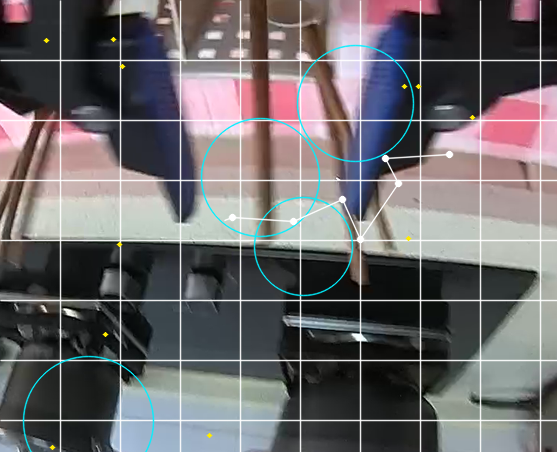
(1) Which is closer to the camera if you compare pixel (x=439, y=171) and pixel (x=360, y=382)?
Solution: pixel (x=439, y=171)
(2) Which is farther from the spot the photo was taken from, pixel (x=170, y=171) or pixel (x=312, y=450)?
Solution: pixel (x=312, y=450)
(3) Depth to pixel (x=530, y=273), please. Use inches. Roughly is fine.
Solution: 16
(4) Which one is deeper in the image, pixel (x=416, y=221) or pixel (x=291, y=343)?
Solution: pixel (x=291, y=343)
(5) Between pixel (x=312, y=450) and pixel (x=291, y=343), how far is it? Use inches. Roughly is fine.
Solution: 5
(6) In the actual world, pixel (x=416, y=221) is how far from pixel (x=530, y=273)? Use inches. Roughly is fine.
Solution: 5
